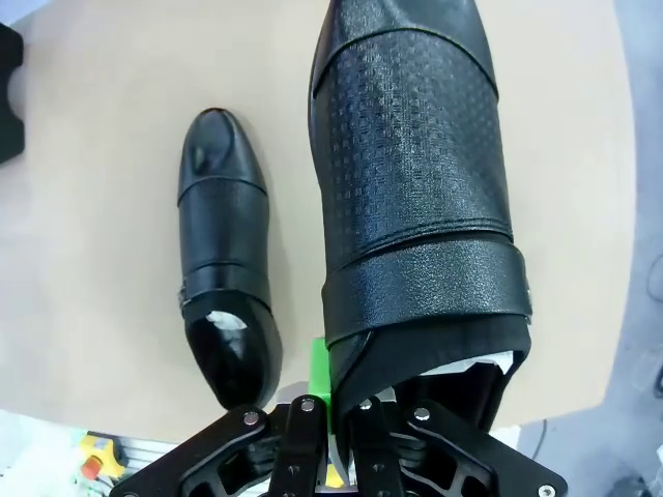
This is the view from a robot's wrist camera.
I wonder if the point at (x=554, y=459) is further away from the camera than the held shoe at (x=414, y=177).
Yes
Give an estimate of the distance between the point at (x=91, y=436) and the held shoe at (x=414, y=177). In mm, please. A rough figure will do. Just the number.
780
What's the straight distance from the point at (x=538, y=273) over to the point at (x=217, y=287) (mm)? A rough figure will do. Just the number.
318
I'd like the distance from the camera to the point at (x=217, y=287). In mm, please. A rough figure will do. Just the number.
280
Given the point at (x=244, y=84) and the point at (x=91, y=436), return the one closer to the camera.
point at (x=244, y=84)
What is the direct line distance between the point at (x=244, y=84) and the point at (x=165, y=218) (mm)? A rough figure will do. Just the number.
156
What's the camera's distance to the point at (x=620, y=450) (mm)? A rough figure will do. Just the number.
1440
